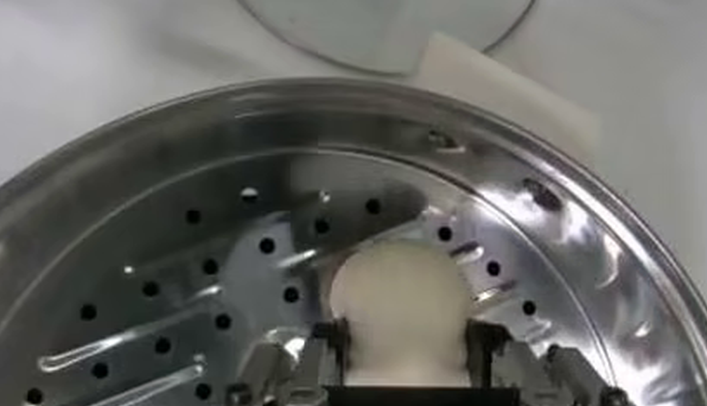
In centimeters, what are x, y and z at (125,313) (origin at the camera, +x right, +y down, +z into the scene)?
(-9.0, 4.4, 22.8)

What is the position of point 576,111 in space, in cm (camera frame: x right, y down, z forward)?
(17.8, -7.3, 44.2)

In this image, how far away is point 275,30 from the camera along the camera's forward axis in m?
0.409

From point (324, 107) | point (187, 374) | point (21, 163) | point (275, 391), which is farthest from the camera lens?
point (21, 163)

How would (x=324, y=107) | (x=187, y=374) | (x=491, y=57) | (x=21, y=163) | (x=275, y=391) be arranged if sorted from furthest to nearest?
(x=491, y=57) > (x=21, y=163) > (x=187, y=374) > (x=324, y=107) > (x=275, y=391)

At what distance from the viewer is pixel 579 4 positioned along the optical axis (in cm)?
45.6

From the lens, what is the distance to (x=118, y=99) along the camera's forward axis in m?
0.388

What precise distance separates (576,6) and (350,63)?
20.0 centimetres

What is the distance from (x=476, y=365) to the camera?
8.19 inches

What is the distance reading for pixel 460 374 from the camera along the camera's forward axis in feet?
0.714

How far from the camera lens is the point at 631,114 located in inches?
17.75

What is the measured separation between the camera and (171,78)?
396 mm

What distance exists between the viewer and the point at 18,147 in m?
0.374

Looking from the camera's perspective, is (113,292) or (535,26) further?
(535,26)

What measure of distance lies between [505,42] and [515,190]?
10.03 inches

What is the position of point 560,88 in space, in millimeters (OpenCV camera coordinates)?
(166, -91, 443)

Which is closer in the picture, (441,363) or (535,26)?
(441,363)

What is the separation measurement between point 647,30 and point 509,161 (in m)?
0.339

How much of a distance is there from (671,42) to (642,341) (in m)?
0.353

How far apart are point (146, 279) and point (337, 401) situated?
0.111 m

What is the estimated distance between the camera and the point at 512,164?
21.5cm

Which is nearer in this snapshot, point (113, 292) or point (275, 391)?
point (275, 391)

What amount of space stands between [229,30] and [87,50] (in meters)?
0.095
